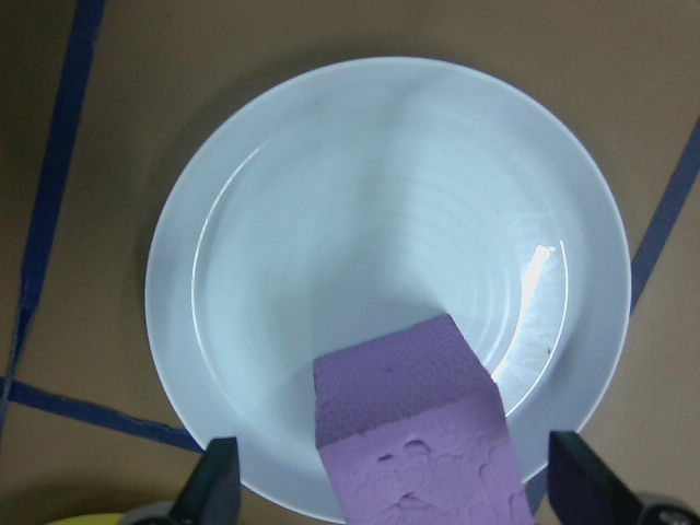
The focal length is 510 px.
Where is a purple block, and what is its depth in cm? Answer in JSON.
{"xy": [413, 447], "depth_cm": 17.0}
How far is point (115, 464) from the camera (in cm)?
24.3
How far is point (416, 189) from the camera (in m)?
0.215
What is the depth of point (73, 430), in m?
0.238
